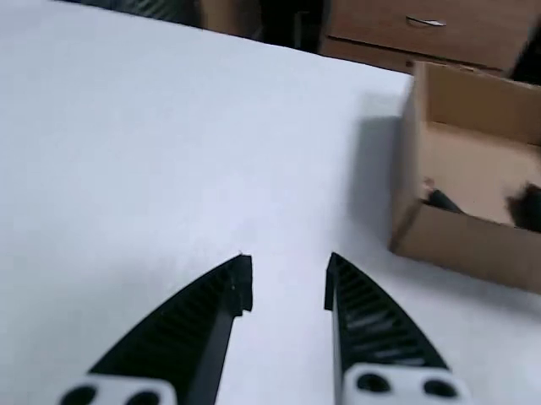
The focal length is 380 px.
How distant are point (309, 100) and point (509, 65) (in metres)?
0.953

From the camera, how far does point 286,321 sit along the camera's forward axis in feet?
0.679

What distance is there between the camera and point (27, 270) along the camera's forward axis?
213 millimetres

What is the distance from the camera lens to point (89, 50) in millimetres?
364

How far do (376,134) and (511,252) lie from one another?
144mm

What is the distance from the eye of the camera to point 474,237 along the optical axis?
213mm

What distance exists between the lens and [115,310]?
202 mm

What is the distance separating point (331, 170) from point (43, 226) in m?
0.195

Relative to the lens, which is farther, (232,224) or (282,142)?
(282,142)

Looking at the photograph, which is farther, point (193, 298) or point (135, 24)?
point (135, 24)

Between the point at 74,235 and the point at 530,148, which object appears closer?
the point at 74,235

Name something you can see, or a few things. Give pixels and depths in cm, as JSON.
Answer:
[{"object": "slim metal handle", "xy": [426, 22], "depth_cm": 99.4}, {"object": "cardboard box", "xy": [456, 240], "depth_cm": 21.8}]

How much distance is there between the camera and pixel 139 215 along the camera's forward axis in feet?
0.799

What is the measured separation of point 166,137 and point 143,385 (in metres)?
0.243

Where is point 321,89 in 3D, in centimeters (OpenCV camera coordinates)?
(4.7, -10.4, 35.6)

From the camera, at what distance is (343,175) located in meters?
0.285

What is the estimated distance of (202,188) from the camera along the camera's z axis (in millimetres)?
263

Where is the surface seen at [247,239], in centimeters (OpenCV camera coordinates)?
(-1.5, 2.4, 23.9)
